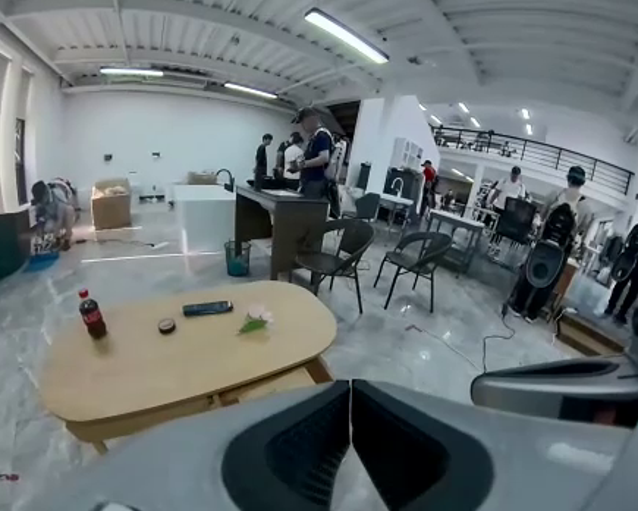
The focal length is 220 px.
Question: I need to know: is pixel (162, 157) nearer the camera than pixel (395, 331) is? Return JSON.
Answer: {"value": false}

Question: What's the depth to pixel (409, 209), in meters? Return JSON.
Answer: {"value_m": 3.60}

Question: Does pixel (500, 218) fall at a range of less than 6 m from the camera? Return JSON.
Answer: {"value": true}

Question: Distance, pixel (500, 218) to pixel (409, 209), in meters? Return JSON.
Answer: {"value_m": 1.48}

